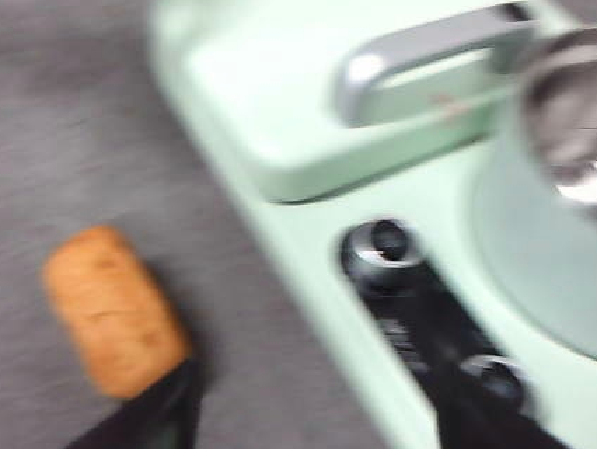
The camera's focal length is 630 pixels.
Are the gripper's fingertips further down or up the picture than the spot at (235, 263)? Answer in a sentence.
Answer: In the picture, the gripper's fingertips appear further down.
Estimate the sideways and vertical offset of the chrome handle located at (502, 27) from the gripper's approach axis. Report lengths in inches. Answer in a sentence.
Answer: In the end effector's frame, pointing the fingers straight at the chrome handle located at (502, 27) calls for a shift of 4.0 in right and 1.9 in up.
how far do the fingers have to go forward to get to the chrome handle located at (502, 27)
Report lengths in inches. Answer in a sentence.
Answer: Moving straight along its axis, the tool tip reaches the level of the chrome handle located at (502, 27) after 10.1 in.
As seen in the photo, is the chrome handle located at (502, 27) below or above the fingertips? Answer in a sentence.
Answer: The chrome handle located at (502, 27) appears above the fingertips in the photo.
